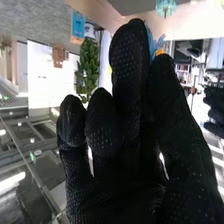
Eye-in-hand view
What depth would a depth sensor at the camera report for point (90,17)?
=> 437 millimetres
What depth would a depth sensor at the camera report for point (170,25)?
=> 404 millimetres
What depth would a depth sensor at the camera report for point (155,15)?
=> 369 millimetres
